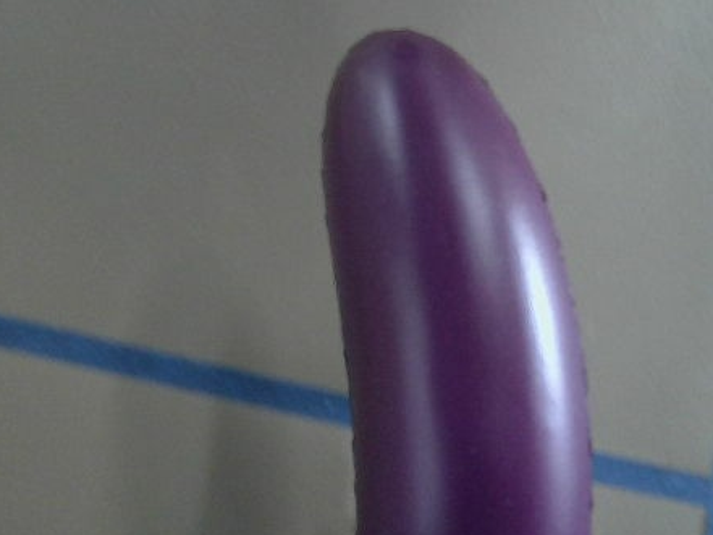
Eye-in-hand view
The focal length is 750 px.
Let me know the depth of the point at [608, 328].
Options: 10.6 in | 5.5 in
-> 10.6 in
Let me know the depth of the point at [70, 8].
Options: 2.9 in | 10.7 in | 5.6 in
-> 10.7 in
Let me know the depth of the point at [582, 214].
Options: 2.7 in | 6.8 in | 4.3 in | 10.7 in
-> 10.7 in
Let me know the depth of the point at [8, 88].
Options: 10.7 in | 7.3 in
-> 10.7 in
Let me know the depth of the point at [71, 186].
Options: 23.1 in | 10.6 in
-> 10.6 in
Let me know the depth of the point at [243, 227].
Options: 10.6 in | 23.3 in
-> 10.6 in
